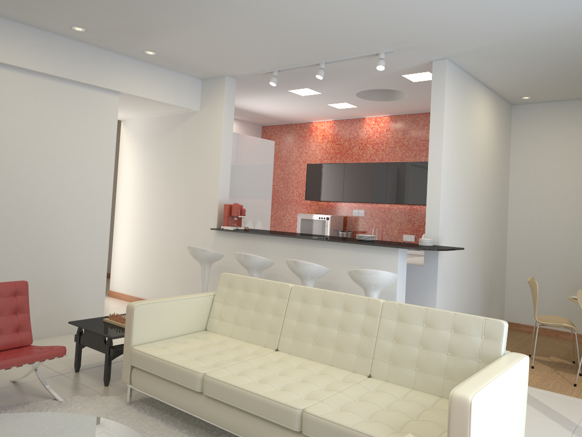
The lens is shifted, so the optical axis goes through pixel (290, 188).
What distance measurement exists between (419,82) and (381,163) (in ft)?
6.66

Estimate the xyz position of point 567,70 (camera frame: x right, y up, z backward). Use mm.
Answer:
(3050, 1299, -5550)

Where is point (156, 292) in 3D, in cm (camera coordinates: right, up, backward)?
(-190, -147, -712)

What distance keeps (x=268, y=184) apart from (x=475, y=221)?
116 inches

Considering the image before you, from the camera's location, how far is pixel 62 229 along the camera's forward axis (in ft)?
17.8

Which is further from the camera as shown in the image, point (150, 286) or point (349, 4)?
point (150, 286)

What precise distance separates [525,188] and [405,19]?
386cm

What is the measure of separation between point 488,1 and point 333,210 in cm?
552

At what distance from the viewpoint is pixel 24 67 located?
502 cm

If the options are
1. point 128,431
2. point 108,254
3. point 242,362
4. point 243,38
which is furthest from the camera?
point 108,254

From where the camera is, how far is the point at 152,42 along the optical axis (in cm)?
538

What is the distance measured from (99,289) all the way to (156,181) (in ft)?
6.50

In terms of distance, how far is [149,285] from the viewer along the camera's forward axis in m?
7.23

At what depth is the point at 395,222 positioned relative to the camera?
8296mm

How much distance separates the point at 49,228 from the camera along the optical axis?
5334 mm

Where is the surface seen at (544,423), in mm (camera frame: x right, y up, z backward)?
(1912, -1764, -3791)

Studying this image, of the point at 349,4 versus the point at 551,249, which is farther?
the point at 551,249

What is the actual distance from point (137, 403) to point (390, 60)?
4.14 meters

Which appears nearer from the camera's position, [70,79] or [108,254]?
[70,79]

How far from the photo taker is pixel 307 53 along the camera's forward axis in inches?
215

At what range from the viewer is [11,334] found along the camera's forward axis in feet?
12.5

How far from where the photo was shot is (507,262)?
23.5 feet

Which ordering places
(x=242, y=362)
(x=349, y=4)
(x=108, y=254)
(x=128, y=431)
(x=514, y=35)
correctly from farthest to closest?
(x=108, y=254), (x=514, y=35), (x=349, y=4), (x=242, y=362), (x=128, y=431)
